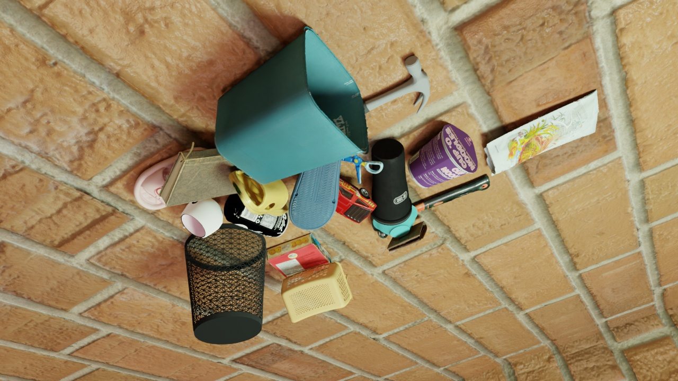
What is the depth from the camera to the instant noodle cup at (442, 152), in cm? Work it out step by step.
Opposite edges: (408, 165), (473, 144)
True size across the line of sight ≈ 15.9 cm
Size in the image = √((473 − 408)² + (165 − 144)²) = 68 px
Focal length ≈ 490 px
Depth = focal length × true size ÷ size in the image = 490 × 15.9 ÷ 68 = 114.6 cm
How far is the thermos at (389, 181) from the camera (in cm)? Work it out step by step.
Opposite edges: (391, 138), (391, 224)
True size across the line of sight ≈ 20.4 cm
Size in the image = 224 − 138 = 86 px
Depth = focal length × true size ÷ size in the image = 490 × 20.4 ÷ 86 = 116.2 cm
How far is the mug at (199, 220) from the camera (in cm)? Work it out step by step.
Opposite edges: (180, 218), (223, 218)
True size across the line of sight ≈ 10.1 cm
Size in the image = 223 − 180 = 43 px
Depth = focal length × true size ÷ size in the image = 490 × 10.1 ÷ 43 = 115.1 cm
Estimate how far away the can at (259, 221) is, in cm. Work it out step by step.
Opposite edges: (224, 204), (286, 228)
True size across the line of sight ≈ 16.0 cm
Size in the image = √((286 − 224)² + (228 − 204)²) = 66 px
Depth = focal length × true size ÷ size in the image = 490 × 16.0 ÷ 66 = 118.8 cm
